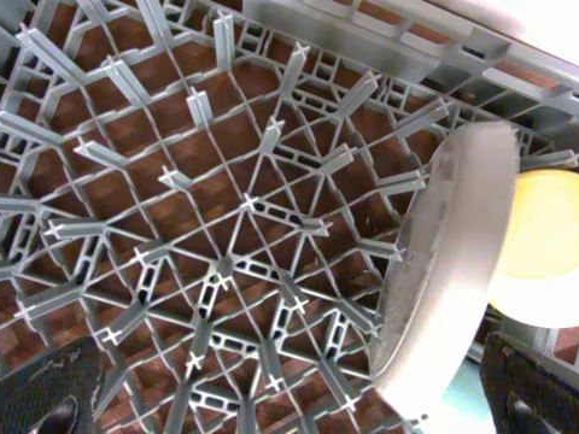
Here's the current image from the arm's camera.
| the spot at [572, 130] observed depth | 33.1 cm |
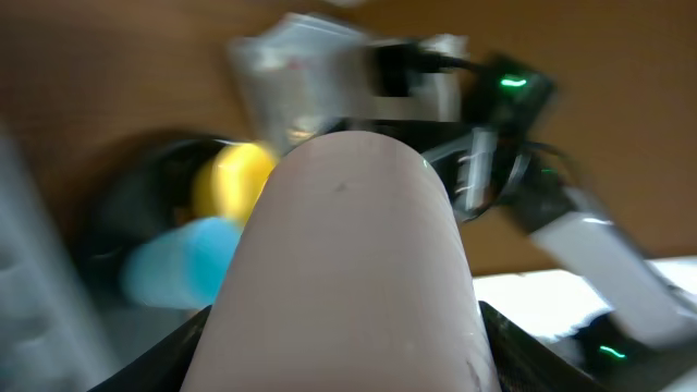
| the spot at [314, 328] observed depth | 6.4 cm |
